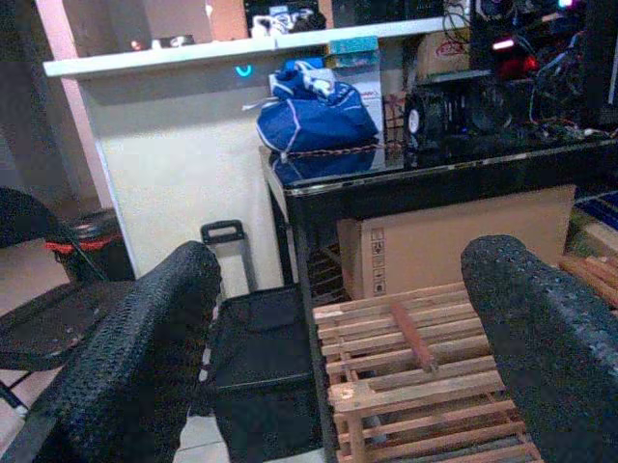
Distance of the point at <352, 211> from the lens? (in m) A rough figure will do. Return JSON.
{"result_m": 0.68}
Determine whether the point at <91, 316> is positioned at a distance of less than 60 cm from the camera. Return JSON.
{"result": false}
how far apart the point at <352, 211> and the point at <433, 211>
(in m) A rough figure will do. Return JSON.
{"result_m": 0.15}
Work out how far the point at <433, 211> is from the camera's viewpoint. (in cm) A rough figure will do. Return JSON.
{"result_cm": 71}
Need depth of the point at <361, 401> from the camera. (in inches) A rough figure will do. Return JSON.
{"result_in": 19}
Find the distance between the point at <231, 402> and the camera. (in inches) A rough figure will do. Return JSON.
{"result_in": 34}
